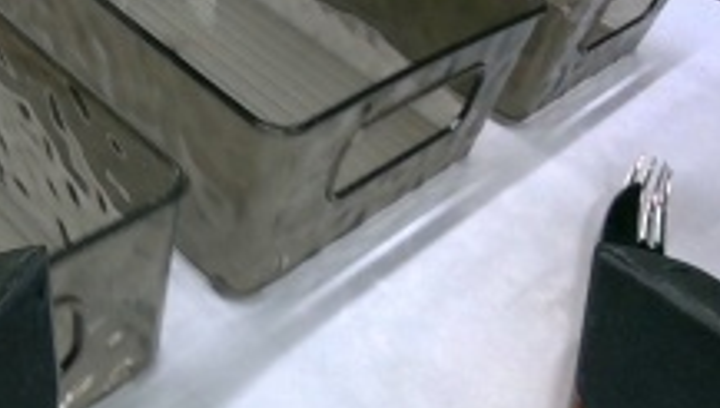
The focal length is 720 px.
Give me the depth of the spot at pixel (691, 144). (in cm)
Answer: 39.8 cm
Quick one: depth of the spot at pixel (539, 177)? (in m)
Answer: 0.343 m
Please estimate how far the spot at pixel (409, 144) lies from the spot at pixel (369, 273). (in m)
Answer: 0.083 m
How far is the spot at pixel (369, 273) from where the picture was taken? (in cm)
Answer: 27.2 cm
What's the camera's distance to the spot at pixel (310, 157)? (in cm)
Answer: 21.0 cm
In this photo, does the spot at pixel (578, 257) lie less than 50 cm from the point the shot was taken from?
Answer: Yes
